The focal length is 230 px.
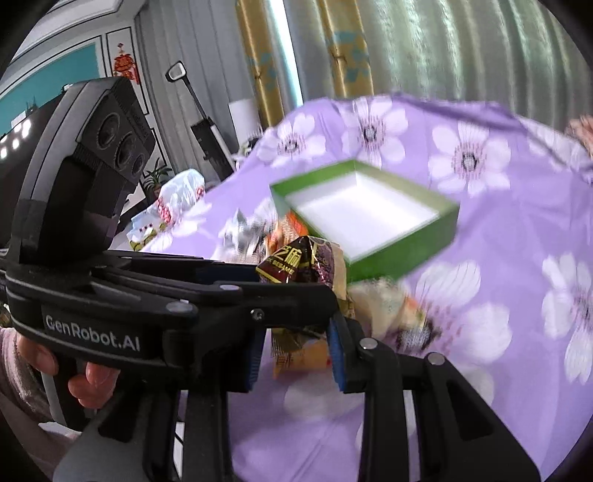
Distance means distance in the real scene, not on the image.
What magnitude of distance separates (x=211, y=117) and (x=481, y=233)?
5.989ft

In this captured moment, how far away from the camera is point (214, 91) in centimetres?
132.4

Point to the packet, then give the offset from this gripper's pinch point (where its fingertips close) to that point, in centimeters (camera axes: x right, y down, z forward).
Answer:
[297, 260], offset (-0.1, -2.7, -1.4)

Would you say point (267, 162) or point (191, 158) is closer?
point (267, 162)

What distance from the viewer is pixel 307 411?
16.4cm

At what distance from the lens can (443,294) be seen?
9.16 inches

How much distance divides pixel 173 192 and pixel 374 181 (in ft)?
2.611

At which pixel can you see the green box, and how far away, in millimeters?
(407, 244), 240 millimeters

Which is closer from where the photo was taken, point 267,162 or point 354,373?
point 354,373

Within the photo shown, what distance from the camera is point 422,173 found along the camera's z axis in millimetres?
507

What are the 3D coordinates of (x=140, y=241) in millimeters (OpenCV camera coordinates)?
(-640, -1, 765)

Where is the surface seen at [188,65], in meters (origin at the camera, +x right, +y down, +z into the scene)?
(-0.881, -1.419, 1.259)

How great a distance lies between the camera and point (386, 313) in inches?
7.23

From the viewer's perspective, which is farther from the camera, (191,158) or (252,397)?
(191,158)

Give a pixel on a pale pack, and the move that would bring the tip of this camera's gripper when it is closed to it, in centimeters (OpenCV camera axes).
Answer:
(386,300), offset (8.2, 1.8, 7.0)

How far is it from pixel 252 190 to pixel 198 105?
1.107 meters

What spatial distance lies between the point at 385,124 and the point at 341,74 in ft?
1.747

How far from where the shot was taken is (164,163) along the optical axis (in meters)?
2.117

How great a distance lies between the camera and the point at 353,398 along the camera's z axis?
0.167 meters

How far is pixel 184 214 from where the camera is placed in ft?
1.794
